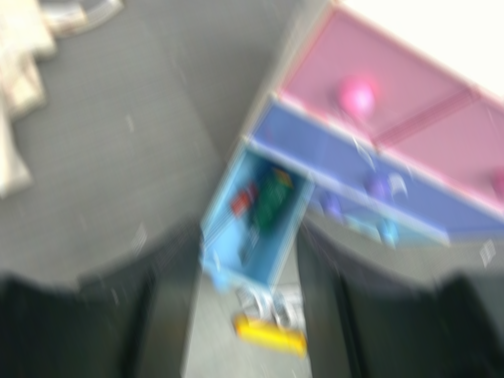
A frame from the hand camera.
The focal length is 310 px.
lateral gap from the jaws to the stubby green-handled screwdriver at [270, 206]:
Right: 2.0 centimeters
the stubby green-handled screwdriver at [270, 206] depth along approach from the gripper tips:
10.0 centimeters
